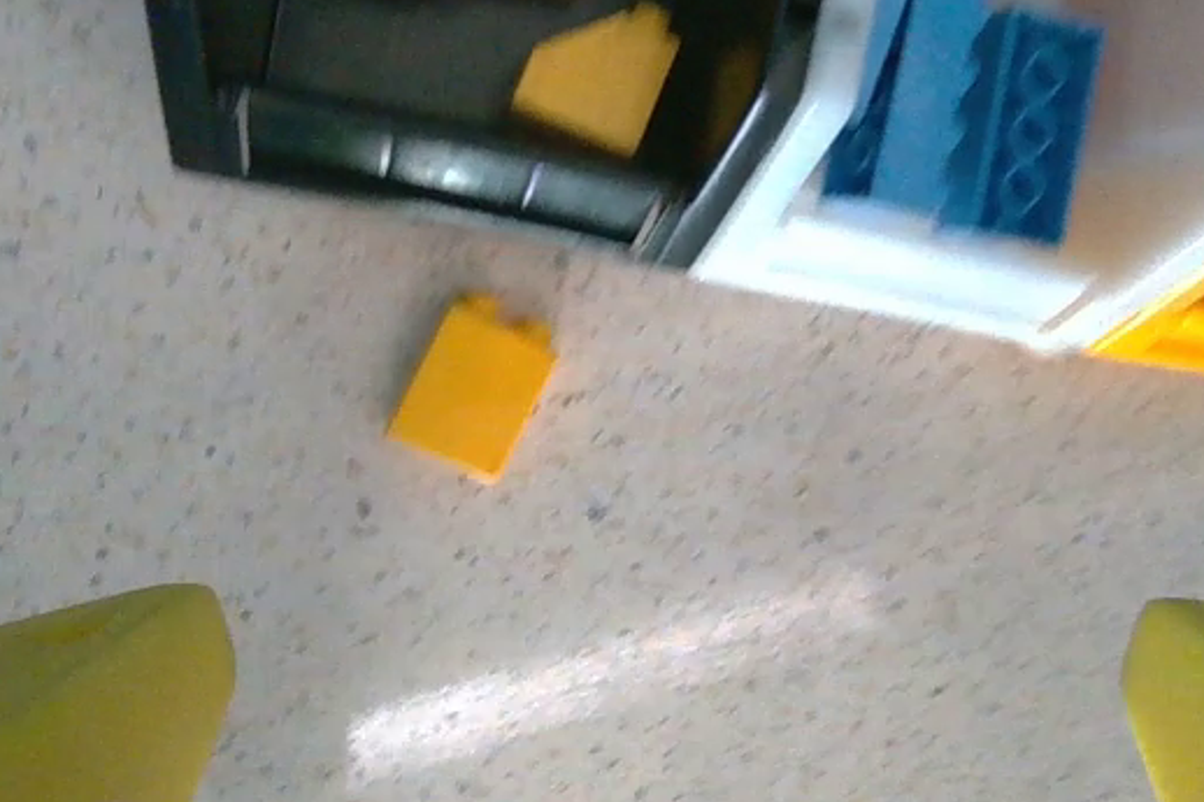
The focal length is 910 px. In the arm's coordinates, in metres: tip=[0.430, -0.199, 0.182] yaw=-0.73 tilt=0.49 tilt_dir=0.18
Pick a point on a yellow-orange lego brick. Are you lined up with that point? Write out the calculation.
Yellow-orange lego brick: at (468, 403)
Going straight down, the gripper lands at: (498, 394)
Error right in the image ≈ -0.007 m
Error up in the image ≈ -0.002 m
Image right, in the arm's axes = (cos(yaw), sin(yaw)) = (cos(-0.73), sin(-0.73)) = (0.745, -0.667)
Image up, in the arm's axes = (-sin(yaw), cos(yaw)) = (0.667, 0.745)
Move = error right × image right + error up × image up = -0.007 × (0.745, -0.667) + (-0.002) × (0.667, 0.745) = (-0.007, 0.003) m
New position = tip + move = (0.430, -0.199) + (-0.007, 0.003) = (0.423, -0.196) m
Length of the move = √((-0.007)² + 0.003²) = 0.008 m
Lined up (within 0.02 m)? 0.008 < 0.02, so yes
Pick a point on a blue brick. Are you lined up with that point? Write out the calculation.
Blue brick: at (1026, 108)
Going straight down, the gripper lands at: (498, 394)
Error right in the image ≈ 0.145 m
Error up in the image ≈ 0.076 m
Image right, in the arm's axes = (cos(yaw), sin(yaw)) = (cos(-0.73), sin(-0.73)) = (0.745, -0.667)
Image up, in the arm's axes = (-sin(yaw), cos(yaw)) = (0.667, 0.745)
Move = error right × image right + error up × image up = 0.145 × (0.745, -0.667) + 0.076 × (0.667, 0.745) = (0.159, -0.040) m
New position = tip + move = (0.430, -0.199) + (0.159, -0.040) = (0.589, -0.239) m
Length of the move = √(0.159² + (-0.040)²) = 0.164 m
Lined up (within 0.02 m)? 0.164 ≥ 0.02, so no
